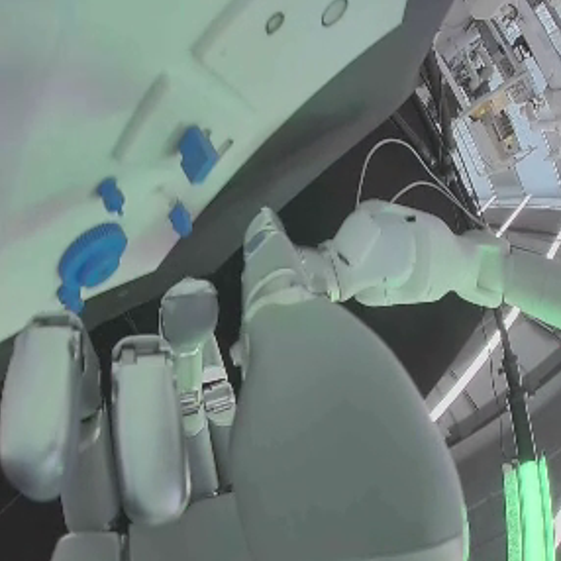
### How far apart are the surface at (255, 153) and the surface at (346, 134) in real space, point to point?
26.8 centimeters

### what is distance of the surface at (167, 102) to the camera
13.0 centimeters

### What is the true 3D distance from the surface at (420, 336) to the surface at (322, 114)?
119.1 centimeters

### What's the depth to the surface at (322, 114)?
32.0 centimeters

